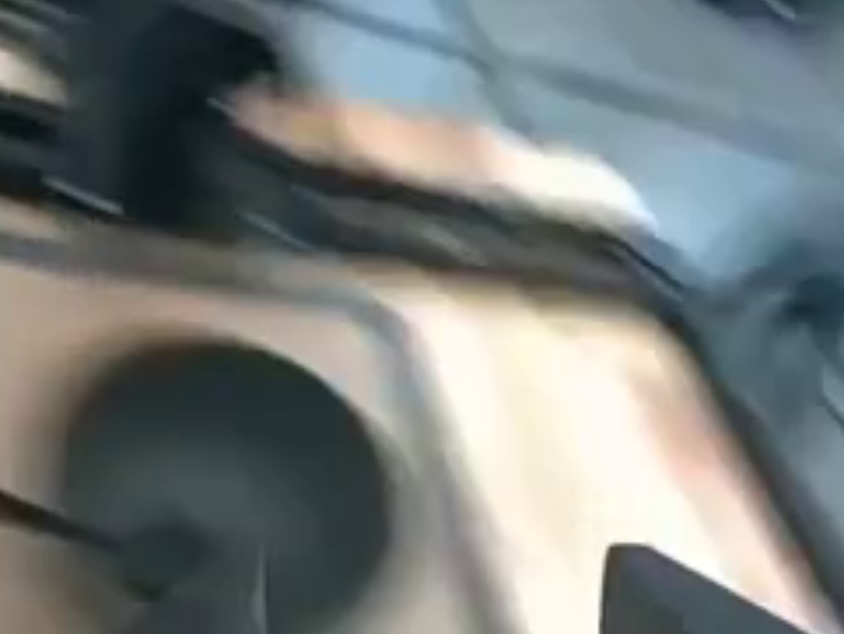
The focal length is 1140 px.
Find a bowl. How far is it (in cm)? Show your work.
Pixel: (225, 464)
Edges: (96, 380), (384, 566)
Size in pixels = √((384 − 96)² + (566 − 380)²) = 343 px
Real size ≈ 13.3 cm
Depth = focal length × real size ÷ size in pixels = 1140 × 13.3 ÷ 343 = 44.2 cm
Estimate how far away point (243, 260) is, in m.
0.639
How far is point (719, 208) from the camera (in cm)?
294.4
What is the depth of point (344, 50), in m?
2.681
